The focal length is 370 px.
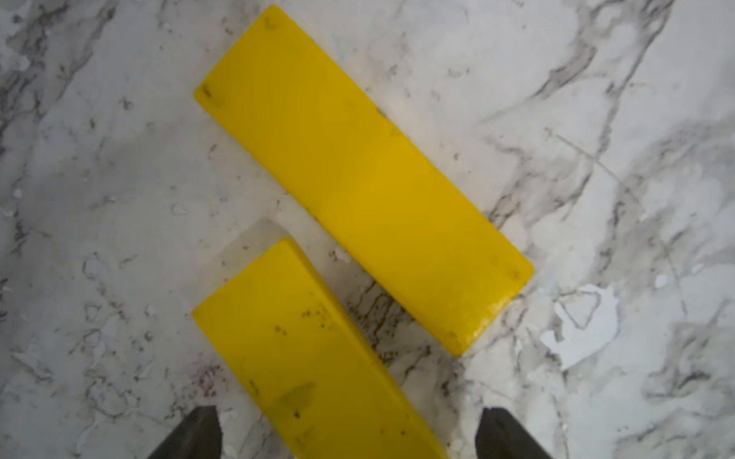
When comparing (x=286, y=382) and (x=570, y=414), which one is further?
(x=570, y=414)

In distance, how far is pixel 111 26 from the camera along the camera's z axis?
0.098 meters

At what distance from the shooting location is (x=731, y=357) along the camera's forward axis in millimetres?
123

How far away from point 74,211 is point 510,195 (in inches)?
4.98

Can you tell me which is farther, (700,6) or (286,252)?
(700,6)

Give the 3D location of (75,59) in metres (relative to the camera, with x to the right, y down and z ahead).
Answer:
(-0.083, -0.045, 0.098)

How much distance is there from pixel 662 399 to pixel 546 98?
93 millimetres

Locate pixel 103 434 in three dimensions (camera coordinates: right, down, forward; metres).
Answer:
(-0.078, 0.056, 0.107)

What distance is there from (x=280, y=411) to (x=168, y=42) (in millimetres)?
99

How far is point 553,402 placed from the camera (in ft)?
0.390

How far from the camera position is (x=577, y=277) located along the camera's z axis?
0.383 feet

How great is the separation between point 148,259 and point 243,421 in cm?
5.3

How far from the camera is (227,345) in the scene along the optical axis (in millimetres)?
93

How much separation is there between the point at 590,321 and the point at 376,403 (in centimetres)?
6.9

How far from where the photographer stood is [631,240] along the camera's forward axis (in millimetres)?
117

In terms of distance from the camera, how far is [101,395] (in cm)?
10.6

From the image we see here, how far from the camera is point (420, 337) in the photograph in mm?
113

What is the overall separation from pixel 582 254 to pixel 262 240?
0.312 ft

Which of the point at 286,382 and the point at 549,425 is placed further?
the point at 549,425

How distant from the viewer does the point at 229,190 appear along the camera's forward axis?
10.5 cm

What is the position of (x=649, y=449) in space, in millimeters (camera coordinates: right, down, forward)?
(86, 63, 123)
